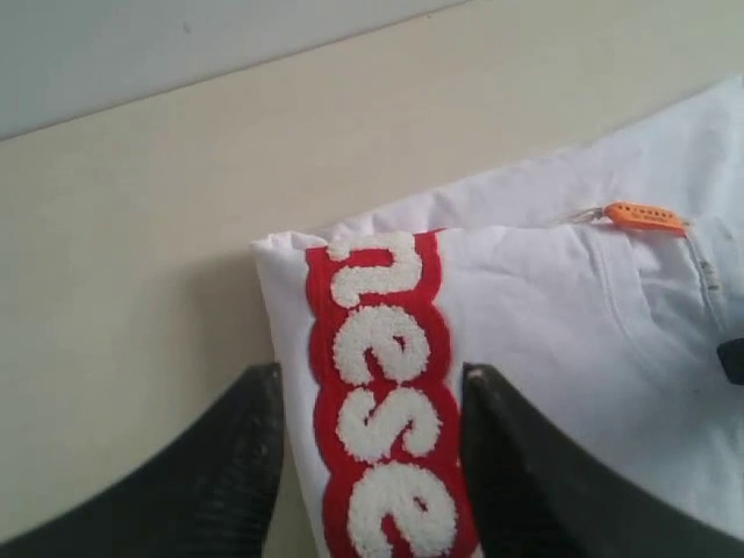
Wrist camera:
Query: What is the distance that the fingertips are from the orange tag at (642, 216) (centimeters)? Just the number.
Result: 25.4
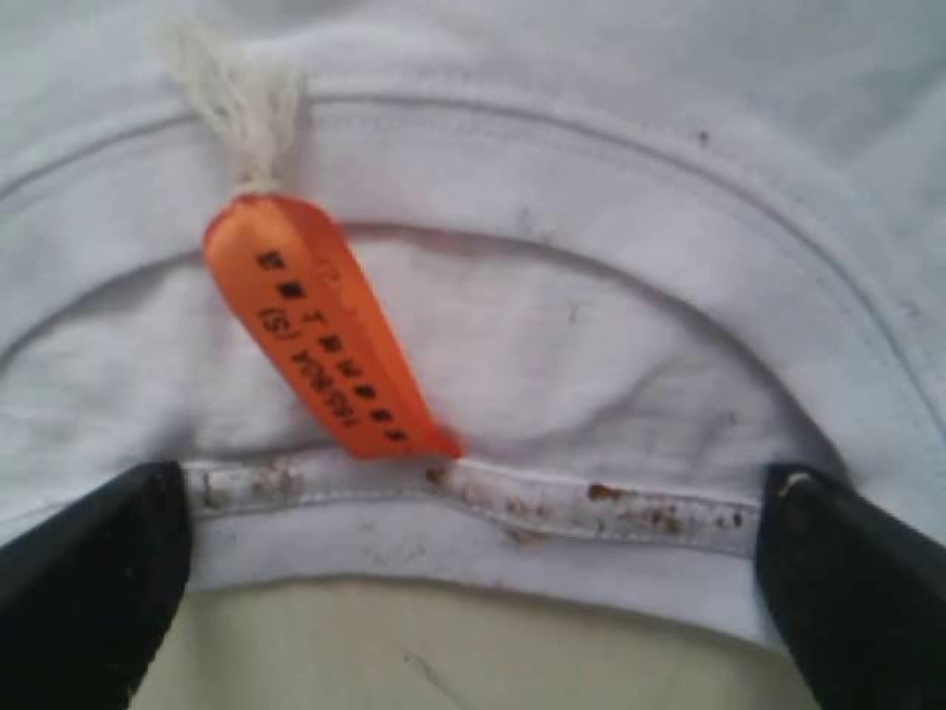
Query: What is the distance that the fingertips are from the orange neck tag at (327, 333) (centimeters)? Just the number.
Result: 4.2
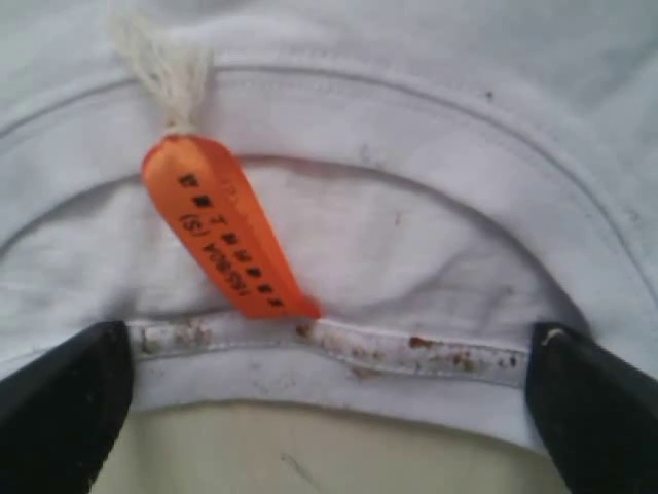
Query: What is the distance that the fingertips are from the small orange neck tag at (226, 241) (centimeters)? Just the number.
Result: 4.0
